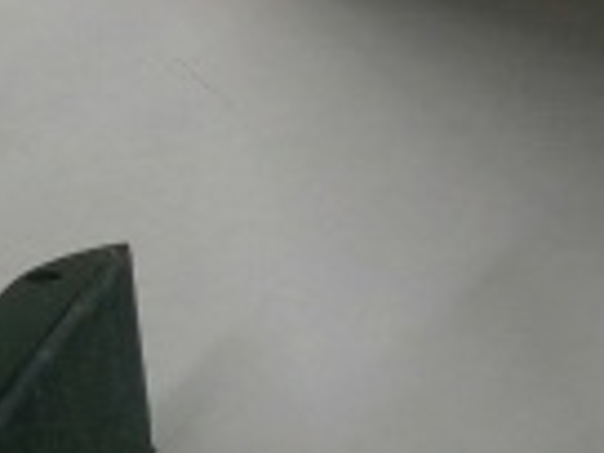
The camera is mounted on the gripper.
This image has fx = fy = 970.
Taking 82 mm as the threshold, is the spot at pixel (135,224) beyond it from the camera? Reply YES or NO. YES
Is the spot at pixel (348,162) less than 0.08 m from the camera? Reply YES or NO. NO
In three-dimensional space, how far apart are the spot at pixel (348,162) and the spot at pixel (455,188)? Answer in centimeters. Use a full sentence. distance from the spot at pixel (348,162) to the spot at pixel (455,188) is roughly 1.6 cm
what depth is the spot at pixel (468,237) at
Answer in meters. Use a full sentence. The camera is separated from the spot at pixel (468,237) by 0.139 m.
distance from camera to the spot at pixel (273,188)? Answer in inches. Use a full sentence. In camera coordinates, the spot at pixel (273,188) has a depth of 5.5 in.
